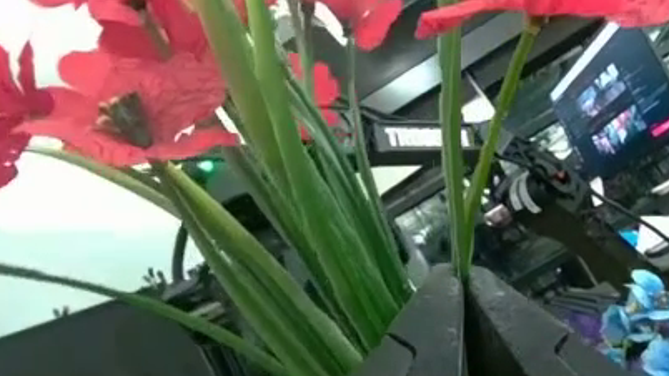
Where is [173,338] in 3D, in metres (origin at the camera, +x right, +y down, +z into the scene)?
(-0.664, 0.638, 2.398)

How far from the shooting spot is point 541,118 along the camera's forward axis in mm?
3326

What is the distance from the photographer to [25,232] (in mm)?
2876

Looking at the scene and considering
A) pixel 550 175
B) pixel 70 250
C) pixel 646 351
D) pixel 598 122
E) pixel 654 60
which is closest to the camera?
pixel 646 351

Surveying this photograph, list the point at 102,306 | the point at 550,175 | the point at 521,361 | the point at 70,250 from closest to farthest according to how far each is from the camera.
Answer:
1. the point at 521,361
2. the point at 550,175
3. the point at 102,306
4. the point at 70,250

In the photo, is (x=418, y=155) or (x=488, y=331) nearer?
(x=488, y=331)

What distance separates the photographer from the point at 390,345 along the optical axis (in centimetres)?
7.0

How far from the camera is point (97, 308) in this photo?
225.5 cm

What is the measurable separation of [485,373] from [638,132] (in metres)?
1.31

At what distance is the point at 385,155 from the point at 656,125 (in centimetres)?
89.2

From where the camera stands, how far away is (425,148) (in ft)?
1.80

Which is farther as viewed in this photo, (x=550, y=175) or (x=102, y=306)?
(x=102, y=306)

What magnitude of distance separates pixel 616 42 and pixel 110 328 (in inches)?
80.62

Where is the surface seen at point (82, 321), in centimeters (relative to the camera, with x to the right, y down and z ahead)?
(-93.3, 50.5, 218.2)

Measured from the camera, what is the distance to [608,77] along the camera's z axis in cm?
122.1

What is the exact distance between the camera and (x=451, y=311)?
8.0cm

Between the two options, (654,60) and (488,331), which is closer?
(488,331)

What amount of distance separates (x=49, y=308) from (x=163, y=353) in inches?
28.06

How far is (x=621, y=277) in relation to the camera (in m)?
0.55

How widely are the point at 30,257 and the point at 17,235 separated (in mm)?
126

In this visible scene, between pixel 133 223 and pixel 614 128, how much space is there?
2784mm

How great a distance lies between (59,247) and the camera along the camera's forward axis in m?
2.94

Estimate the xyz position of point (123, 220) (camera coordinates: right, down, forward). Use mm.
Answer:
(-1180, 186, 3290)
